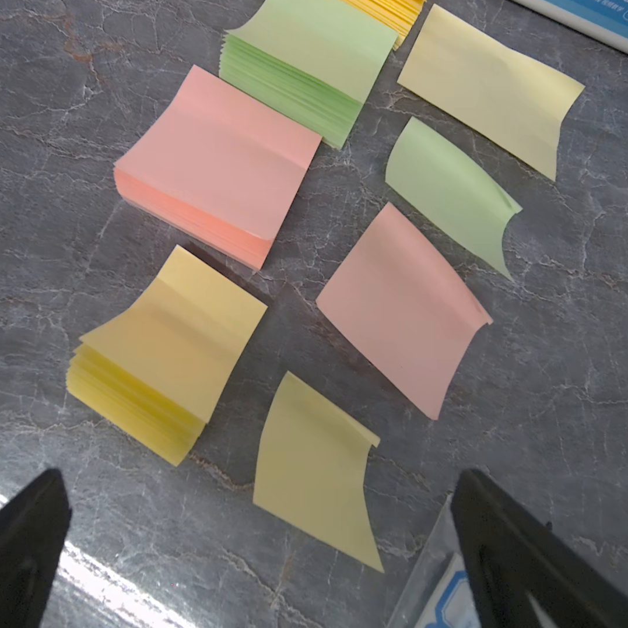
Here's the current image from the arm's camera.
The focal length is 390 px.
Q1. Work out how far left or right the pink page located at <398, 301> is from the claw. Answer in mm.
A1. 69 to the right

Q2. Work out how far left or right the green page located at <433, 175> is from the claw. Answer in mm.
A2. 96 to the right

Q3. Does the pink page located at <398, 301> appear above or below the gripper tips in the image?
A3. above

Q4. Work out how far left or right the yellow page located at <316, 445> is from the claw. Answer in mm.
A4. 26 to the right

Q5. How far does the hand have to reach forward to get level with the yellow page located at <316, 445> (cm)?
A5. 6.9

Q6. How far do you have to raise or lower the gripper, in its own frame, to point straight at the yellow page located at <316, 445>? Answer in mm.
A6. 64 down

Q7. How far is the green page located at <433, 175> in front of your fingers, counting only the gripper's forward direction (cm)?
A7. 15.8

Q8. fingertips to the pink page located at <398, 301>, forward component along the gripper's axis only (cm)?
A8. 10.9

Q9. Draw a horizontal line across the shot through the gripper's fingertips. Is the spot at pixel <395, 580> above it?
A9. no

